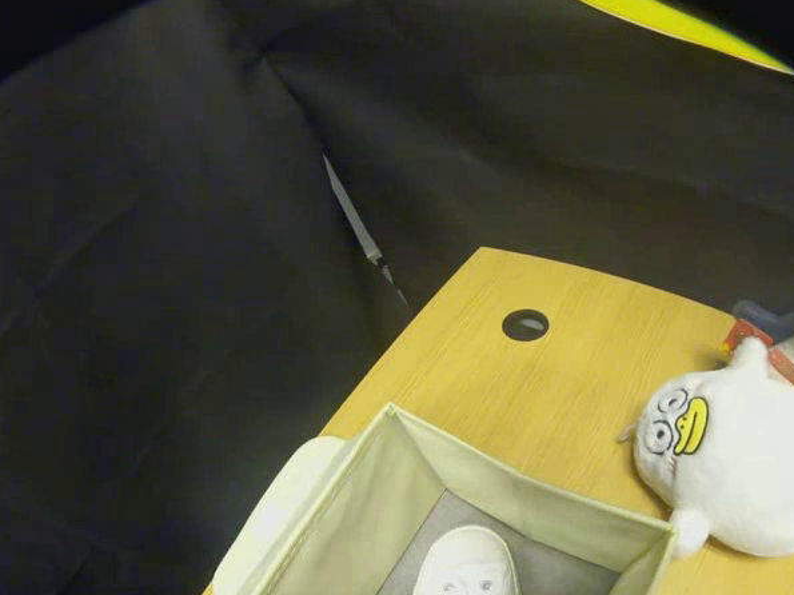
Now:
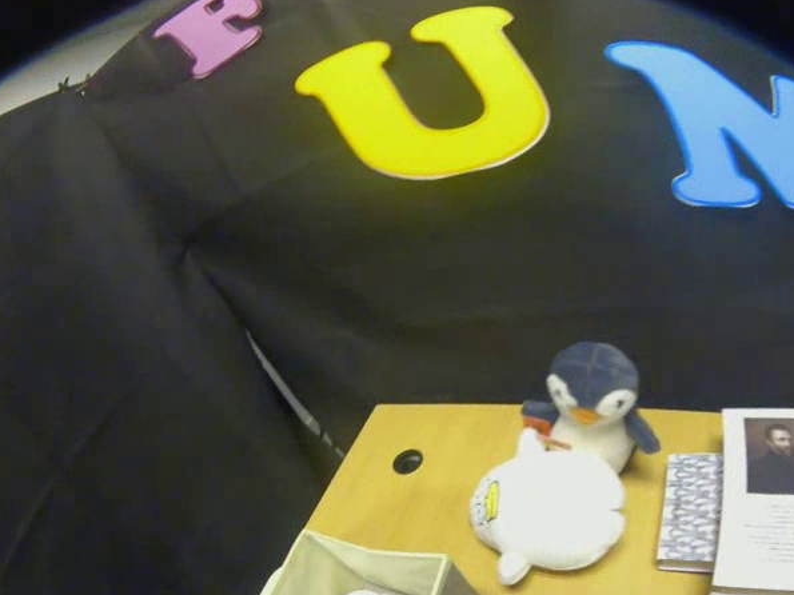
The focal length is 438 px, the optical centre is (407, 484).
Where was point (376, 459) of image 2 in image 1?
[477, 313]
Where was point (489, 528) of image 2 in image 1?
[673, 465]
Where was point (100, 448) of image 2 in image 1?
[92, 266]
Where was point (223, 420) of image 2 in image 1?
[265, 239]
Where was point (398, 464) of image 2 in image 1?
[509, 326]
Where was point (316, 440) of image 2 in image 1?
[373, 271]
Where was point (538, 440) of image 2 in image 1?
[769, 361]
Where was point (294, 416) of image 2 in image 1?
[353, 240]
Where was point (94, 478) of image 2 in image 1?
[77, 304]
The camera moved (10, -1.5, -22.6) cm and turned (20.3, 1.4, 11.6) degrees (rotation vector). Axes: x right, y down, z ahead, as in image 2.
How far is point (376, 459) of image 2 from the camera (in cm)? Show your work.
Same point in image 1: (477, 313)
Lens distortion: too large to triangulate
Depth by eye ≈ 80.3 cm
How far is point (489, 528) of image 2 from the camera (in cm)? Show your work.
Same point in image 1: (673, 465)
Lens distortion: too large to triangulate
Depth by eye ≈ 51.3 cm
